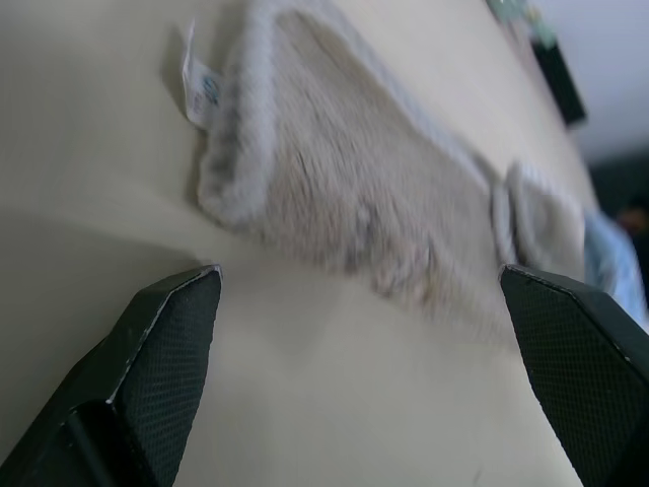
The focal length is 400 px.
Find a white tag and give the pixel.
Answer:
(200, 88)

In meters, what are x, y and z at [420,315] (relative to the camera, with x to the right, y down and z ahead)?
(0.037, 0.027, 0.154)

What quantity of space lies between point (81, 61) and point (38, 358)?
65 millimetres

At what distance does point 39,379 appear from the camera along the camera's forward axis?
0.070 metres

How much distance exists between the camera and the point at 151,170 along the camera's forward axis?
95 millimetres

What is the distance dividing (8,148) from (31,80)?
0.016 metres

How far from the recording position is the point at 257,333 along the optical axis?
10.4 centimetres

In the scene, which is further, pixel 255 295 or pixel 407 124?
pixel 407 124

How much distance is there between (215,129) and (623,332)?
9.9 cm

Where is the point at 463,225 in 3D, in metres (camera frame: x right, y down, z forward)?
(0.069, -0.010, 0.199)

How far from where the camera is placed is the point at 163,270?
0.092 metres

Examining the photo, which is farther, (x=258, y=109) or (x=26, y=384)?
(x=258, y=109)

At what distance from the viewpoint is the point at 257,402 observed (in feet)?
0.324

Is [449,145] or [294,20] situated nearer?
[294,20]

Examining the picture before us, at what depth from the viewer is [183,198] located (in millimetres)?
99

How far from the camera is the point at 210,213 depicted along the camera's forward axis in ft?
0.337

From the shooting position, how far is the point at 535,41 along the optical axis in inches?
30.09
